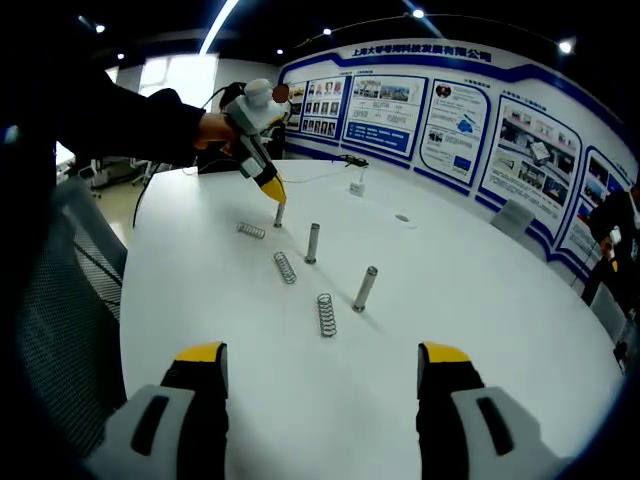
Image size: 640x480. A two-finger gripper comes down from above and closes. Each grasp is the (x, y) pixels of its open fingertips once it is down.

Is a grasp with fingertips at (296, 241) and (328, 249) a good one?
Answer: Yes

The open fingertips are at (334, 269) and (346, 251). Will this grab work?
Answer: No

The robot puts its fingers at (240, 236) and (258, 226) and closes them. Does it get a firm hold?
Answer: Yes

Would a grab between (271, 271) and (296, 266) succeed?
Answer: Yes

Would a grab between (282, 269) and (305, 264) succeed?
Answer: No

